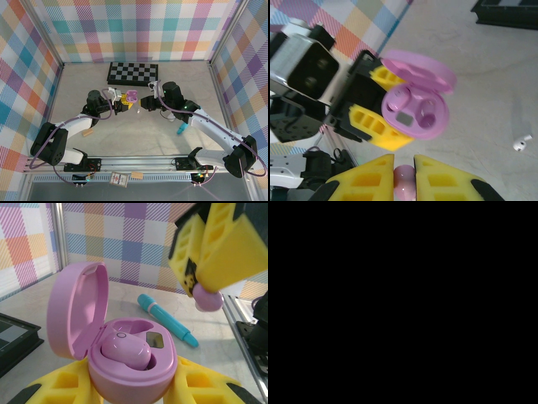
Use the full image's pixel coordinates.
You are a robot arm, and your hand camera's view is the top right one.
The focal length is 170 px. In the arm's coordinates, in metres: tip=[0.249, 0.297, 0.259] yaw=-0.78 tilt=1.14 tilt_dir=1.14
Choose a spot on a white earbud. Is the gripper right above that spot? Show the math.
White earbud: pixel (520, 143)
Spot straight below the gripper: (404, 163)
Error right in the image ≈ 0.053 m
Error up in the image ≈ 0.057 m
Image right, in the arm's axes = (cos(yaw), sin(yaw)) = (cos(-0.78), sin(-0.78)) = (0.711, -0.703)
Image up, in the arm's axes = (-sin(yaw), cos(yaw)) = (0.703, 0.711)
Move = error right × image right + error up × image up = 0.053 × (0.711, -0.703) + 0.057 × (0.703, 0.711) = (0.078, 0.003) m
Target = tip + move = (0.249, 0.297) + (0.078, 0.003) = (0.327, 0.300) m
Distance to move = √(0.078² + 0.003²) = 0.078 m
Lined up (within 0.02 m)? 0.078 ≥ 0.02, so no
